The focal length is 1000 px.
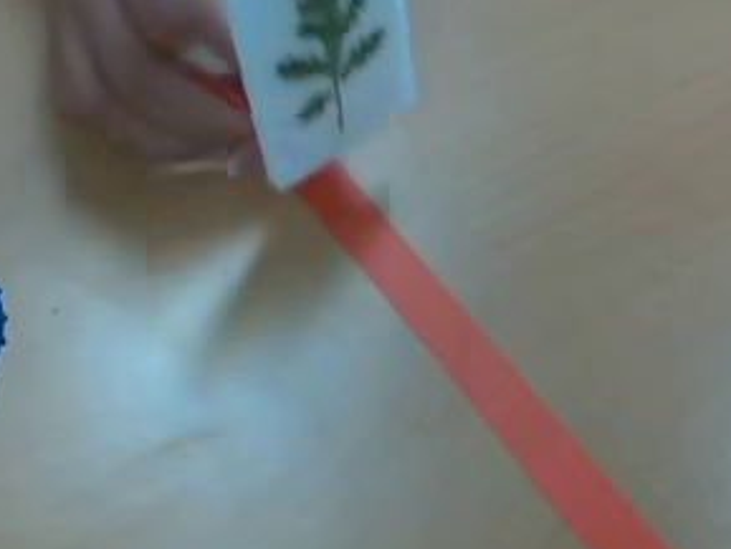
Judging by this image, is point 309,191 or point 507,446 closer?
point 507,446

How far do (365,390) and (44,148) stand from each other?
130 millimetres

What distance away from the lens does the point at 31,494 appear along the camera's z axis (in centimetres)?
26.0

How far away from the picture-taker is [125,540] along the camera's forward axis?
25.9 cm

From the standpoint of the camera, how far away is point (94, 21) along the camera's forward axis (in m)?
0.294

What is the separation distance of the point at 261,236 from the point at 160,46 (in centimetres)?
6.6

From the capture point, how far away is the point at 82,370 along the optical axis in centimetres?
28.1

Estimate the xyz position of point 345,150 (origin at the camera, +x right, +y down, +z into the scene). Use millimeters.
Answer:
(-6, -38, 304)

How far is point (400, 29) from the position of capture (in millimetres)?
290

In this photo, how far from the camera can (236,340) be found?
0.294m

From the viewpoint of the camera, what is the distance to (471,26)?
0.379 metres

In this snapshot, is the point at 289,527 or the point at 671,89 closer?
the point at 289,527

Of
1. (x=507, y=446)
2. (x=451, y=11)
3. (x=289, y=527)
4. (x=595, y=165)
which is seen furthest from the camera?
(x=451, y=11)

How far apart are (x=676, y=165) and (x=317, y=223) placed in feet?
0.442

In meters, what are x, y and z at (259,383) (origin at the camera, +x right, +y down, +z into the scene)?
(-0.031, 0.031, 0.288)

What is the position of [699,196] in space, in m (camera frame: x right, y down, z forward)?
(0.117, -0.028, 0.355)

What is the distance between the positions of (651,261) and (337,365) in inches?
4.54

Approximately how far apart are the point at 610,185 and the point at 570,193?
0.016 metres

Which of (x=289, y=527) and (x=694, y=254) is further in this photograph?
(x=694, y=254)

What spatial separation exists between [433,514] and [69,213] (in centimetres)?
14.3

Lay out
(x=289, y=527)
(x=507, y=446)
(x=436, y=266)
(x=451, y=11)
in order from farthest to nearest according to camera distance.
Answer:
(x=451, y=11) → (x=436, y=266) → (x=507, y=446) → (x=289, y=527)

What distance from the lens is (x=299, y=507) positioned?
0.891 feet

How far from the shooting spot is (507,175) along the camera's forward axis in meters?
0.345
